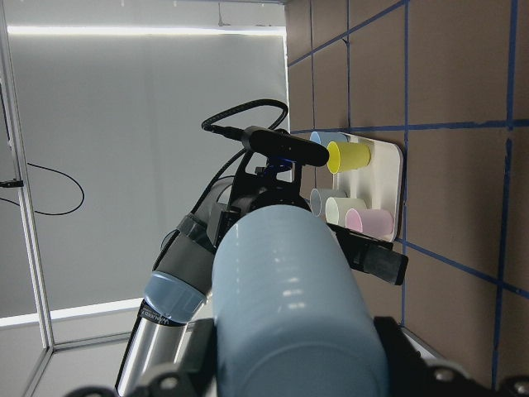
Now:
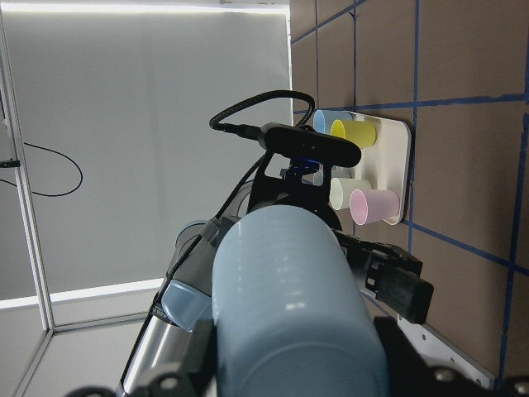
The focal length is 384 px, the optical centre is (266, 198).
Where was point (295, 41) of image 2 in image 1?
[291, 64]
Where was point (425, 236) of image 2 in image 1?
[418, 254]
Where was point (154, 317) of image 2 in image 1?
moved
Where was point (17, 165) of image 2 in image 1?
[21, 184]
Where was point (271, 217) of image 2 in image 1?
moved
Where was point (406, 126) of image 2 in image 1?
[398, 149]
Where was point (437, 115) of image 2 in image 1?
[427, 138]
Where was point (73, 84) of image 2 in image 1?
[75, 105]
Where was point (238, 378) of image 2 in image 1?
moved
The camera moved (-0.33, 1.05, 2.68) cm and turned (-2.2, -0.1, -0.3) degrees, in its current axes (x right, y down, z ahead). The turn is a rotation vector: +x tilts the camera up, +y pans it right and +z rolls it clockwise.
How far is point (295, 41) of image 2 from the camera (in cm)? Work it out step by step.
Match in image 1: (291, 64)
Lens distortion: small
Corrected for the turn = (291, 64) rotated by (2.2, 0.1, 0.3) degrees = (293, 47)
Parallax in y = 47 - 41 = 6 px, too small to triangulate
Depth by eye: about 132.0 cm
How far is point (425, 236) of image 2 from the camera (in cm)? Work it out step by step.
Match in image 1: (418, 254)
Lens distortion: small
Corrected for the turn = (418, 254) rotated by (2.2, 0.1, 0.3) degrees = (418, 240)
Parallax in x = 418 - 425 = -7 px, too small to triangulate
Depth by eye: about 74.8 cm
